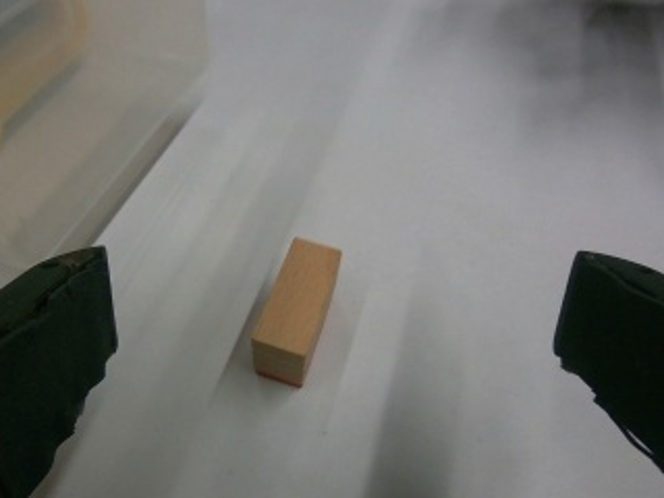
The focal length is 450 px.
**Give the 3D distance separating the spot at (x=44, y=424) and the spot at (x=486, y=478). No need to be exact. Write numbers in words.**
four inches

**Estimate the true distance between the spot at (x=36, y=436) and the spot at (x=285, y=57). No need to be exact. Write numbers in words.**
eight inches

**How far does the spot at (x=285, y=57) lie from the point of view of this shot? No need to be exact. Write numbers in words.**
nine inches

**Based on this photo, what's the distance between the spot at (x=577, y=420) and the spot at (x=227, y=36)? No need to be exact. Write numbers in words.**
nine inches

**In this picture, how far from the camera is the spot at (x=227, y=36)? No need to be exact. Write numbers in words.**
ten inches

